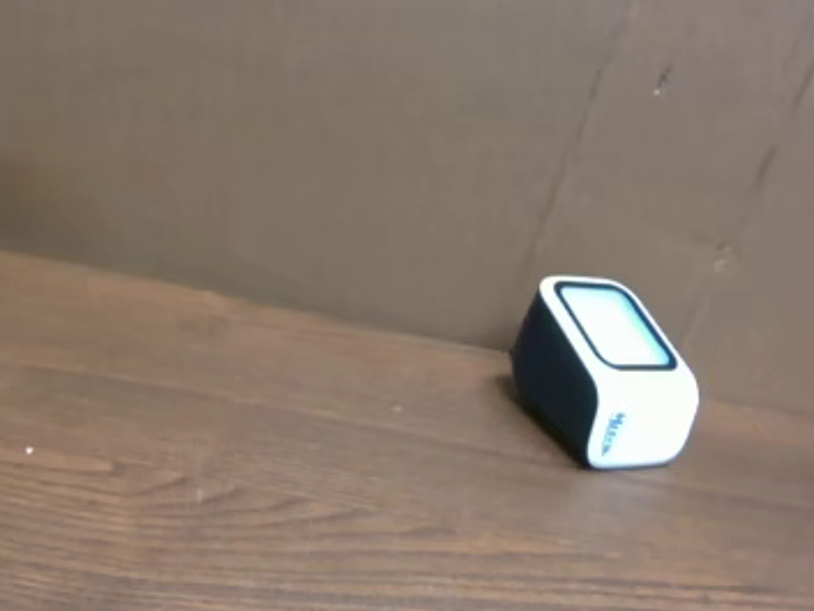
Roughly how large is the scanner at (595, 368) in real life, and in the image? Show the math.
True span ~ 14.0 cm
Opposite edges: (533, 302), (676, 453)
Span in the image = sqrt((676 - 533)**2 + (453 - 302)**2) = 208 px
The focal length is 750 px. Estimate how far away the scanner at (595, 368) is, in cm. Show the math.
Distance = focal length * true span / span in the image = 750 * 14.0 / 208 = 50.5 cm
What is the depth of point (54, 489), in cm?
36.9
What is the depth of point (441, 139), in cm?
56.1
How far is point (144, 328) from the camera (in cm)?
54.1
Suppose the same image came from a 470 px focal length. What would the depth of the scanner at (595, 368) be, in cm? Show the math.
Distance = focal length * true span / span in the image = 470 * 14.0 / 208 = 31.6 cm
